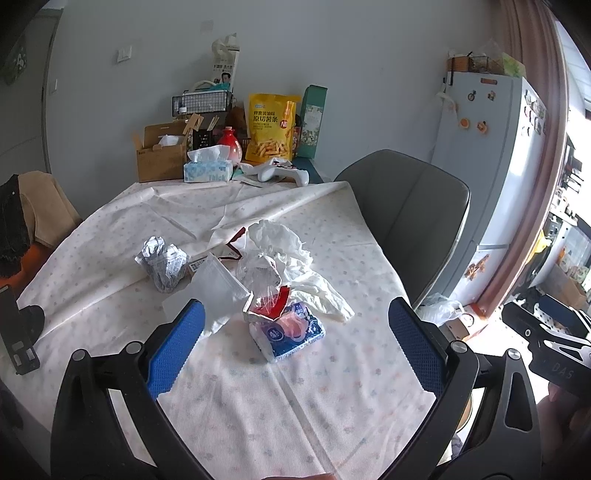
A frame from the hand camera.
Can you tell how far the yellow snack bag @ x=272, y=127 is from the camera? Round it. roughly 80 centimeters
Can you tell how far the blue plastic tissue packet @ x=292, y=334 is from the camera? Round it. roughly 23 centimeters
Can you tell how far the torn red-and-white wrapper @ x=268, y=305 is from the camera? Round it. roughly 24 centimeters
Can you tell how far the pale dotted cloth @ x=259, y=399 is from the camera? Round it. roughly 18 centimeters
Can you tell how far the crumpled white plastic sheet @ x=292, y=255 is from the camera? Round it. roughly 33 centimeters
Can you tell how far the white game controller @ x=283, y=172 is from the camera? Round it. roughly 66 centimeters
